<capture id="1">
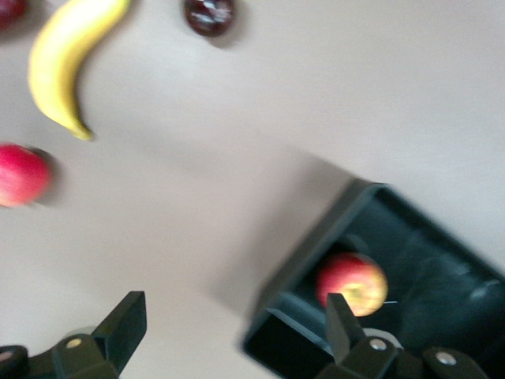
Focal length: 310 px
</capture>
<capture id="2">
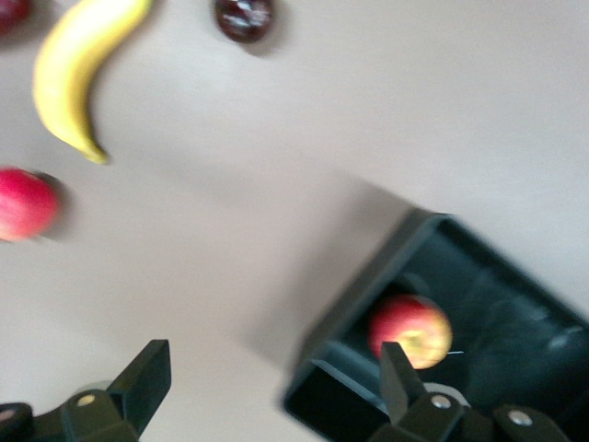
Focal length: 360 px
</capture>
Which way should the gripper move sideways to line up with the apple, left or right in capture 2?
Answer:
left
